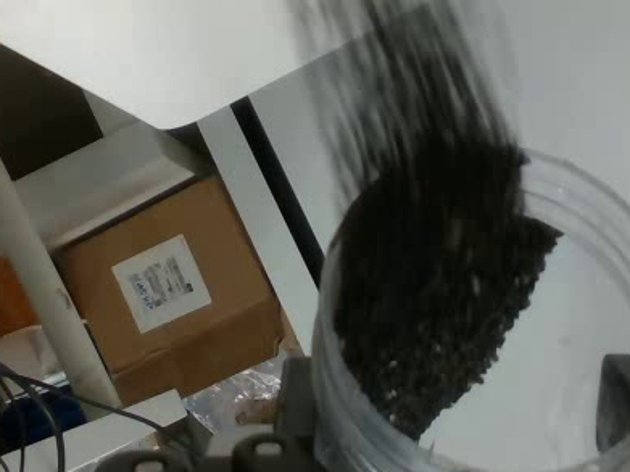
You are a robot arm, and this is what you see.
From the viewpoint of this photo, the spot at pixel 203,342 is 1168 mm away.
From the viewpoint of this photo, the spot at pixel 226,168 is 1072 mm away.
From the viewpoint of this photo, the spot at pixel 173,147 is 1143 mm away.
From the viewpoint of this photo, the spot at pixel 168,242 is 1177 mm away.
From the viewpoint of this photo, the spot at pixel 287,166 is 1055 mm away.
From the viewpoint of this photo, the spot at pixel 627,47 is 938 mm away.
